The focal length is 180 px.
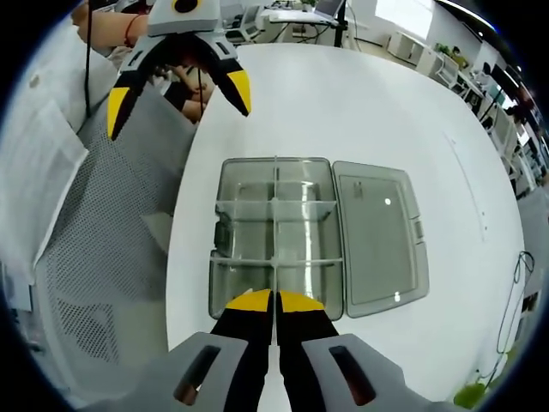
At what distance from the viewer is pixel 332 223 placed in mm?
181

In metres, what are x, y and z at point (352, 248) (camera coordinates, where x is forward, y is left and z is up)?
(0.168, -0.077, -0.039)

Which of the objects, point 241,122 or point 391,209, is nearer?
point 391,209

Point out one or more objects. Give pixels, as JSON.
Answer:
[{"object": "thin clear divider", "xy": [274, 223]}]

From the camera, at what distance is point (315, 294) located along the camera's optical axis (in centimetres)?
17.7

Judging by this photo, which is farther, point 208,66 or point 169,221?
point 169,221

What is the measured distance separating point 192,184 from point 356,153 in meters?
0.244

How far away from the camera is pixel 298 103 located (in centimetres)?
29.4

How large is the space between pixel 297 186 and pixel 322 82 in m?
0.291

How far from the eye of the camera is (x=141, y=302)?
159 millimetres

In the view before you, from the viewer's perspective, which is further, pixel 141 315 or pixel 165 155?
pixel 165 155

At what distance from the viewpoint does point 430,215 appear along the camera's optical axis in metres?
0.206

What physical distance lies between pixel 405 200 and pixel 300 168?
5.60 inches

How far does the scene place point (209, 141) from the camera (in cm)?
26.5

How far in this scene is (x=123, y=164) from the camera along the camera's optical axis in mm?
170

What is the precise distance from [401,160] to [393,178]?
0.278ft

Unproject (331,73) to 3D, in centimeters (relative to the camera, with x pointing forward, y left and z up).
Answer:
(35.1, -14.4, 34.9)

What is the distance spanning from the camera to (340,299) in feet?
0.464
